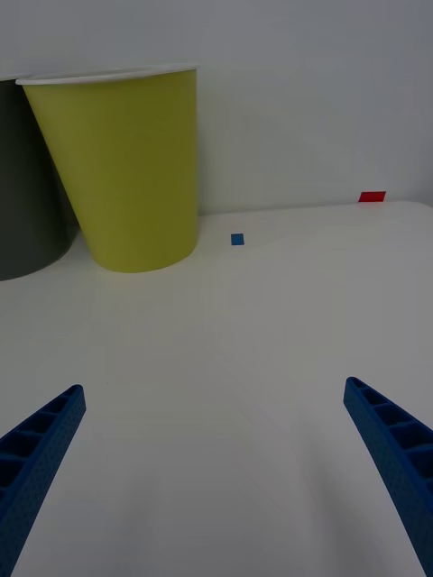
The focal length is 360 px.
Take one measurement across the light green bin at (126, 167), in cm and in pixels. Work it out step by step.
Physical size ≈ 23.4 cm
Edge pixels: (106, 76), (121, 272)
Size in the image = sqrt((121 - 106)^2 + (272 - 76)^2) = 197 px
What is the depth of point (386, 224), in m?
0.52
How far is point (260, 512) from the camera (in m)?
0.22
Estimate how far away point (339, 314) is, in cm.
36.6
